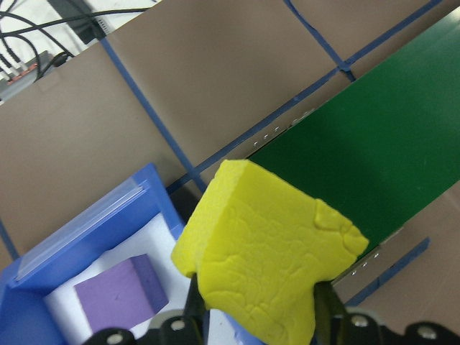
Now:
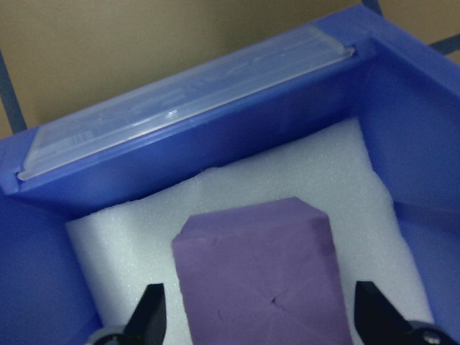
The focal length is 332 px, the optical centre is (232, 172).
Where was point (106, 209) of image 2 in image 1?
[61, 285]
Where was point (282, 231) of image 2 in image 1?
[115, 268]
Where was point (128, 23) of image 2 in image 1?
[61, 191]
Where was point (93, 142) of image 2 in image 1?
[44, 255]
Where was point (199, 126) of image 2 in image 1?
[86, 236]
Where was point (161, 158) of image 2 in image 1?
[77, 254]
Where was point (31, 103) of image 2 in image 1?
[20, 244]
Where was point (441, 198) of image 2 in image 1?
hidden
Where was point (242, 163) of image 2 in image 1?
[121, 245]
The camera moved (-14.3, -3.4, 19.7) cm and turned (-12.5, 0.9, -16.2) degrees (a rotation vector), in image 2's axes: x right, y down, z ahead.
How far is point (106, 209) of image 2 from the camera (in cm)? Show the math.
Same point in image 1: (61, 285)
Lens distortion: small
Without the rotation = (61, 285) rotated by (12.5, -0.9, 16.2) degrees = (46, 160)
Parallax in x = 46 - 106 = -60 px
Pixels from centre = 46 - 232 = -186 px
Depth = (focal length * move right - pixels from centre * move ahead) / parallax = (332 * (-14.3) - (-186) * 19.7) / (-60) = (-4747.6 - (-3664.2)) / (-60) = -1083.4 / (-60) = 18.1 cm
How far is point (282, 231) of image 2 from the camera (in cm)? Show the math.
Same point in image 1: (115, 268)
Lens distortion: small
Without the rotation = (115, 268) rotated by (12.5, -0.9, 16.2) degrees = (101, 158)
Parallax in x = 101 - 282 = -181 px
Pixels from centre = 101 - 232 = -131 px
Depth = (focal length * move right - pixels from centre * move ahead) / parallax = (332 * (-14.3) - (-131) * 19.7) / (-181) = (-4747.6 - (-2580.7)) / (-181) = -2166.9 / (-181) = 12.0 cm
